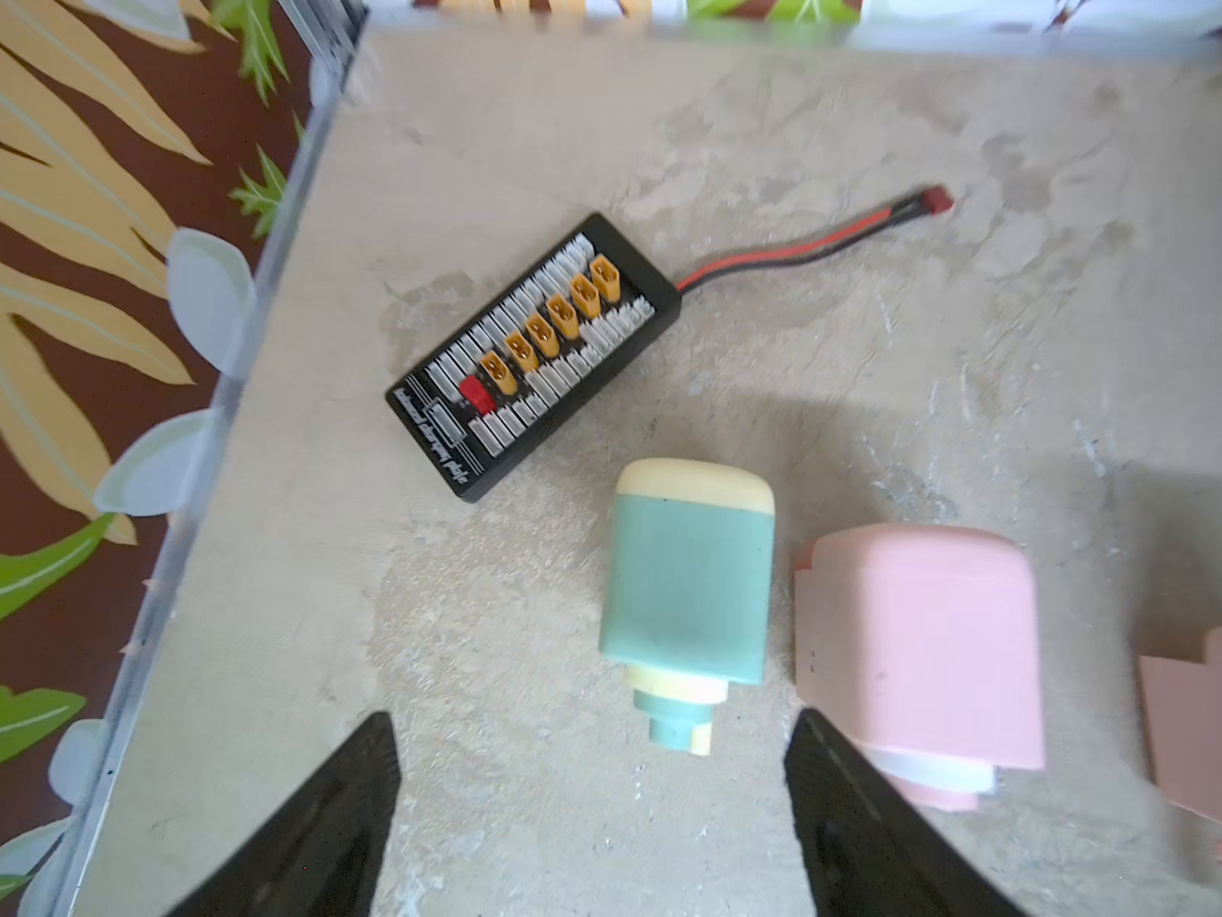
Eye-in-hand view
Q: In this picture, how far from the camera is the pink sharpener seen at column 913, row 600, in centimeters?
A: roughly 15cm
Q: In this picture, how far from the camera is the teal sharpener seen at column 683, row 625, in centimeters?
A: roughly 16cm
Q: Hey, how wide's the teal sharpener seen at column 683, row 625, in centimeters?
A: roughly 5cm
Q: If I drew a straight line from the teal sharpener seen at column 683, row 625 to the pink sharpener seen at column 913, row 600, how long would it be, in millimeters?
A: roughly 69mm
